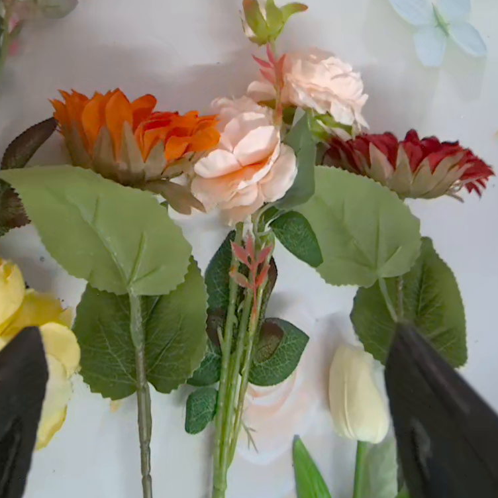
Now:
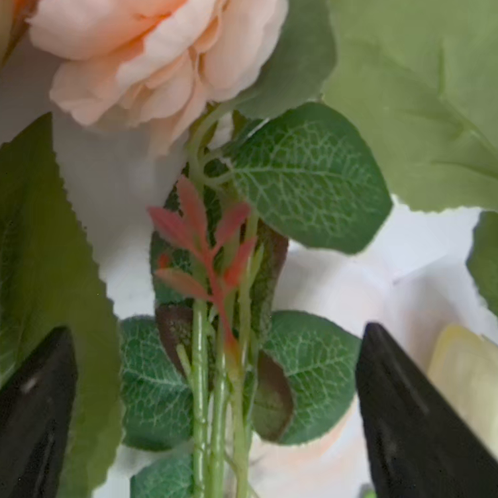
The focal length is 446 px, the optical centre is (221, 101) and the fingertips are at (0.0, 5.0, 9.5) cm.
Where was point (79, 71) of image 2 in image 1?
[202, 182]
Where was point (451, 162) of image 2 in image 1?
[345, 258]
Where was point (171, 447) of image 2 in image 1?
[208, 384]
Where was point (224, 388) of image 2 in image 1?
[241, 347]
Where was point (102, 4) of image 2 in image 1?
[231, 158]
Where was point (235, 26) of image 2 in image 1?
[278, 176]
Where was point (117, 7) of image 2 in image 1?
[235, 160]
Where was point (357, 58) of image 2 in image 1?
[310, 200]
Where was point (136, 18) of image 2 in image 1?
[239, 165]
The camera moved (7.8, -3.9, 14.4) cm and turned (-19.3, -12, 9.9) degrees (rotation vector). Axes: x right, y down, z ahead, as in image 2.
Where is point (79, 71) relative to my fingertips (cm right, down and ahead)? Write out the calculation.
Same point in image 1: (202, 182)
Lens distortion: small
With the camera's turn undone = (202, 182) rotated by (19.3, 12, -9.9) degrees = (298, 24)
Disparity in x = 298 - 79 = 219 px
Pixels from centre = 298 - 221 = 77 px
Depth = (focal length × move right - pixels from centre × move ahead) / disparity = (446 × 7.8 - 77 × 14.4) / 219 = (3478.8 - 1108.8) / 219 = 2370 / 219 = 10.8 cm
Right of the camera = (x - centre x) × depth / focal length = (79 - 221) × 10.8 / 446 = -3.4 cm
Down from the camera = (y - centre y) × depth / focal length = (71 - 101) × 10.8 / 446 = -0.7 cm
Offset = (right, down, depth) - fingertips = (-3.4, -0.7, 10.8) - (0.0, 5.0, 9.5) = (-3.4, -5.7, 1.3) cm
Between the fingers? no
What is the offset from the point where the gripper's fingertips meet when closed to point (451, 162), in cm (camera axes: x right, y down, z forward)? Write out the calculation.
Same point in image 1: (345, 258)
Lens distortion: small, but non-square pixels can throw off triangulation
Estimated depth ≈ 13.2 cm
Right of the camera = (x - centre x) × depth / focal length = (451 - 221) × 13.2 / 446 = 6.8 cm
Down from the camera = (y - centre y) × depth / focal length = (162 - 101) × 13.2 / 446 = 1.8 cm
Offset = (right, down, depth) - fingertips = (6.8, 1.8, 13.2) - (0.0, 5.0, 9.5) = (6.8, -3.2, 3.7) cm
Between the fingers? no
